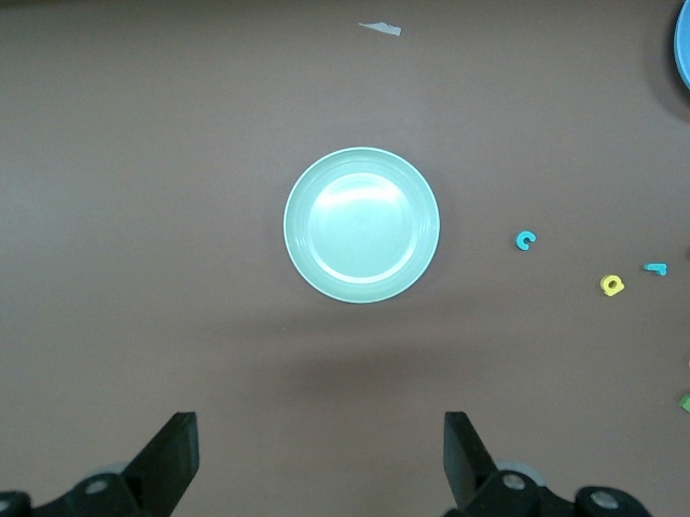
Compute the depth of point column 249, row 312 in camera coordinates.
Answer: 56.9 cm
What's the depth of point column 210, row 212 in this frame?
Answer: 55.8 cm
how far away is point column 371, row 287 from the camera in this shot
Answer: 55.0 cm
